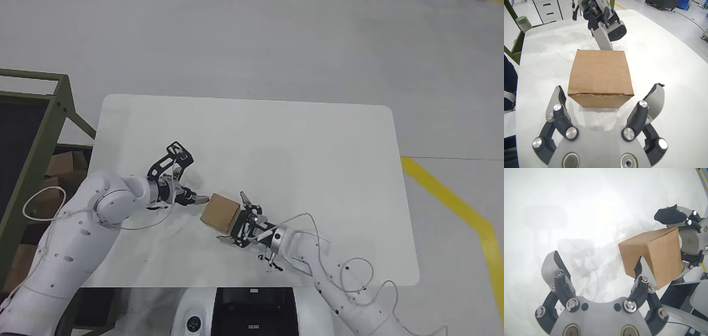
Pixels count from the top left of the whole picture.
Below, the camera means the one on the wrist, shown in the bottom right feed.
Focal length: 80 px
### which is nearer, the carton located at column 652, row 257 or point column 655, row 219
the carton located at column 652, row 257

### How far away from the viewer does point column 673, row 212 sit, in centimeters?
11.5 cm

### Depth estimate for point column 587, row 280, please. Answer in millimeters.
164 mm

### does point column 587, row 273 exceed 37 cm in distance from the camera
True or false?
false

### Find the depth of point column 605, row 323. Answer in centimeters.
4.8 cm

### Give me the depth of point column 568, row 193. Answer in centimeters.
14.0 cm

